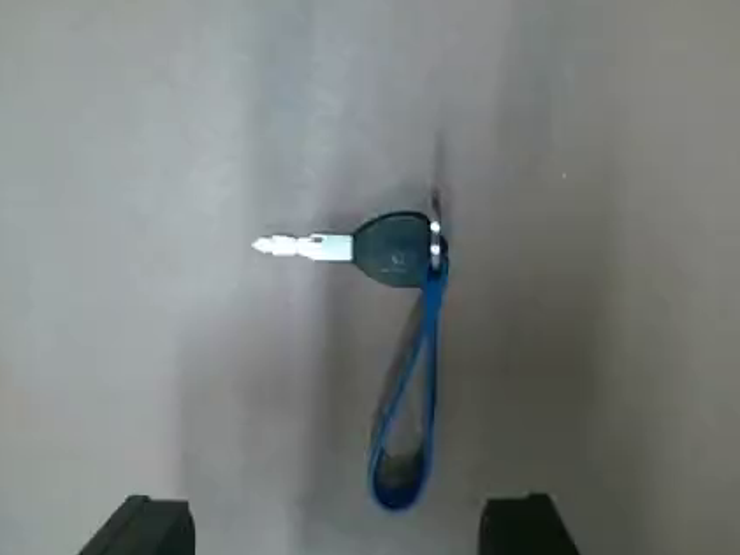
Taking depth into account, what's the distance between the spot at pixel (661, 548) and the spot at pixel (707, 353)?

about 3.2 in

For this image, determine the depth of the spot at pixel (415, 209).

about 9.7 in

Camera-to-spot at pixel (341, 234) range?

about 9.7 in

need distance the spot at pixel (253, 399) to the spot at pixel (46, 339)

about 3.1 in

